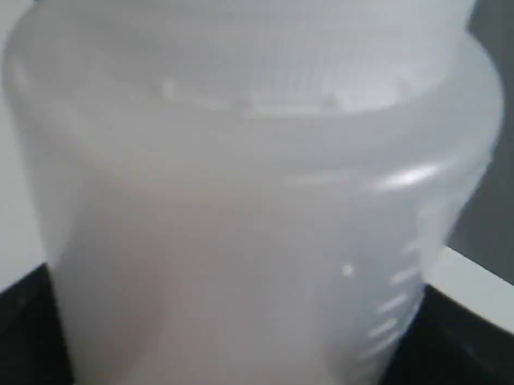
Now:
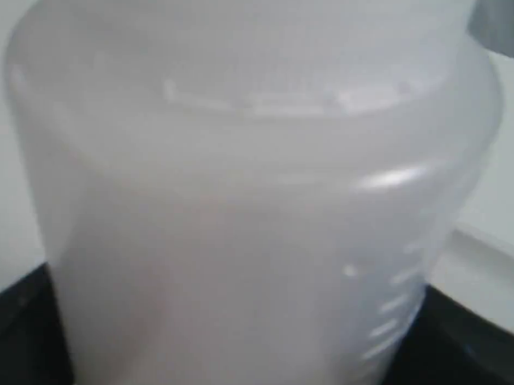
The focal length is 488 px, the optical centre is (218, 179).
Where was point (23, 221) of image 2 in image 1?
[3, 275]
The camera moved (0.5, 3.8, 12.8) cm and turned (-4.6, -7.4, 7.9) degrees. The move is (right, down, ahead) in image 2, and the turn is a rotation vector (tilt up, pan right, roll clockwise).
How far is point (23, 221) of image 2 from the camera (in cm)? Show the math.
In image 1: (3, 275)
Lens distortion: small
Without the rotation = (3, 275) rotated by (4.6, 7.4, -7.9) degrees = (88, 254)
Disparity in x = 88 - 23 = 65 px
Pixels from centre = 88 - 218 = -130 px
Depth = (focal length * move right - pixels from centre * move ahead) / disparity = (488 * 0.5 - (-130) * 12.8) / 65 = (244 - (-1664)) / 65 = 1908 / 65 = 29.4 cm
